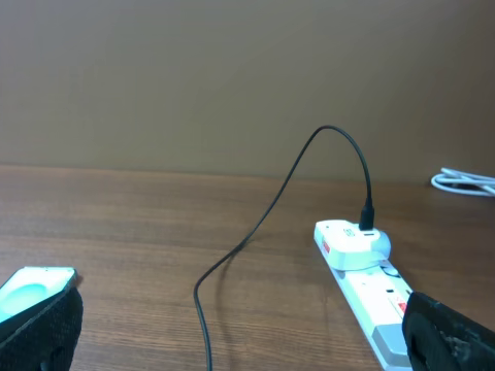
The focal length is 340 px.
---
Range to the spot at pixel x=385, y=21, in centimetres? About 52.5 cm.
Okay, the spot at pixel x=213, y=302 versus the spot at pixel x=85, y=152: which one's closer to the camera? The spot at pixel x=213, y=302.
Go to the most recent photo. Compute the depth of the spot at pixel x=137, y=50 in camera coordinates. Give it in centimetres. About 56.0 cm.
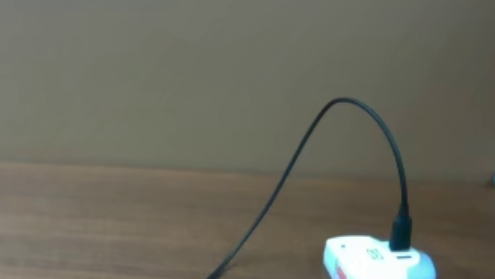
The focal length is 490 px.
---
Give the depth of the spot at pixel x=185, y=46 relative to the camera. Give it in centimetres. About 59.3 cm.
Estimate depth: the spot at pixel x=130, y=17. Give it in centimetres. About 58.1 cm.
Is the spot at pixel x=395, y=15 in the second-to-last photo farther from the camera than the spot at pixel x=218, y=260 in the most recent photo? Yes.
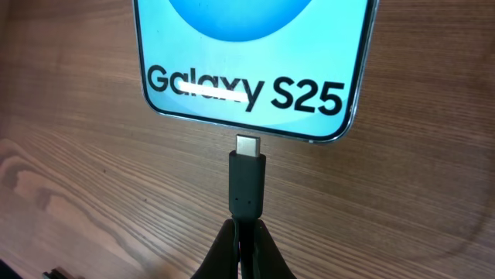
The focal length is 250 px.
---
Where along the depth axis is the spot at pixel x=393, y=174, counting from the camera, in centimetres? About 24.8 cm.
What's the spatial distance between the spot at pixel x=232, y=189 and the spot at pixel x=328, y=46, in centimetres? About 5.5 cm.
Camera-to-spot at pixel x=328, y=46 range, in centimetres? About 6.0 cm.
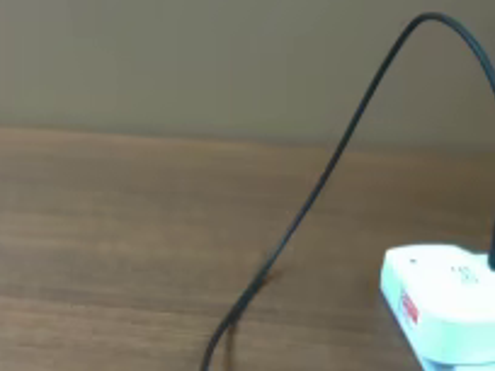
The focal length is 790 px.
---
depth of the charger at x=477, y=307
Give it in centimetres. About 35.5 cm.
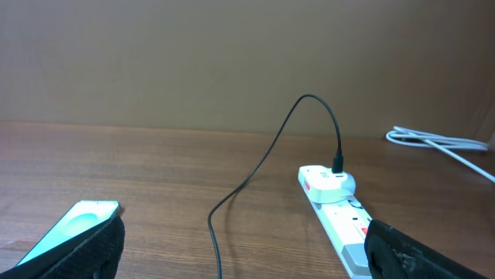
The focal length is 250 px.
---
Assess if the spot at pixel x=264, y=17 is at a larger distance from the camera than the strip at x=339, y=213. Yes.
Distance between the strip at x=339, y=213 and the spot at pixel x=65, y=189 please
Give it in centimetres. About 43.6 cm.
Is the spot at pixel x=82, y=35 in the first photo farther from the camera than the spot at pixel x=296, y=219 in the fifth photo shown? Yes.
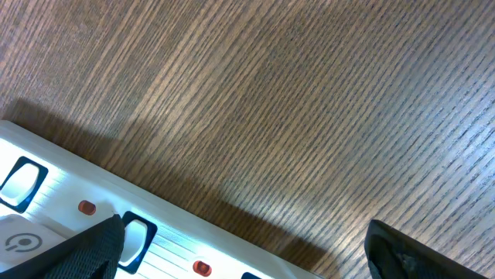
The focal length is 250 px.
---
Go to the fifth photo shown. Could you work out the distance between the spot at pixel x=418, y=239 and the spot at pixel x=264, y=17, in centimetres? About 48.1 cm.
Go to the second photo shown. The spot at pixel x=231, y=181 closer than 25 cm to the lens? No.
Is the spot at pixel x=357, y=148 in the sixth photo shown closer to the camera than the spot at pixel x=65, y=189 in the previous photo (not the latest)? Yes.
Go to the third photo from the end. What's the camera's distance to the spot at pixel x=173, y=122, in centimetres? About 64.4 cm.
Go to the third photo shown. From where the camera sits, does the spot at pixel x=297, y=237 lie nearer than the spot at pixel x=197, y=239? Yes.
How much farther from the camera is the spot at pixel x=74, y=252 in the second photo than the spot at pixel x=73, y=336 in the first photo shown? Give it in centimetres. 35.9 cm.
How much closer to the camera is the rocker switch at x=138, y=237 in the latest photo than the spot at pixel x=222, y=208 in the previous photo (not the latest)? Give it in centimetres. 28.2 cm.
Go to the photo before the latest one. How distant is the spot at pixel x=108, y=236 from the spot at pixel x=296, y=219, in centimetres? About 31.7 cm.
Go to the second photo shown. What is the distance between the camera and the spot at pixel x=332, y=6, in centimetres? About 57.8 cm.
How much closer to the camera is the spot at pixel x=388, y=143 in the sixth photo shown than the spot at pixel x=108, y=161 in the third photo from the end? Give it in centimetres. 49.0 cm.
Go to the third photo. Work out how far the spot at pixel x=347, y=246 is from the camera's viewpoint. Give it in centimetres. About 25.9 cm.
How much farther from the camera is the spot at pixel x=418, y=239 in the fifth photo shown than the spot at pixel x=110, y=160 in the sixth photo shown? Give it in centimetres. 21.1 cm.
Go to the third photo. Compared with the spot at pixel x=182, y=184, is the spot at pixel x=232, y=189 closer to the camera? Yes.
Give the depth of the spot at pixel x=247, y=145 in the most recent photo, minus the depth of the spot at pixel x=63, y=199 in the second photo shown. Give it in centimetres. -43.6 cm.
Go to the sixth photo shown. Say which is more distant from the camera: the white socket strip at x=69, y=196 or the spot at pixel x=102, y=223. The white socket strip at x=69, y=196.
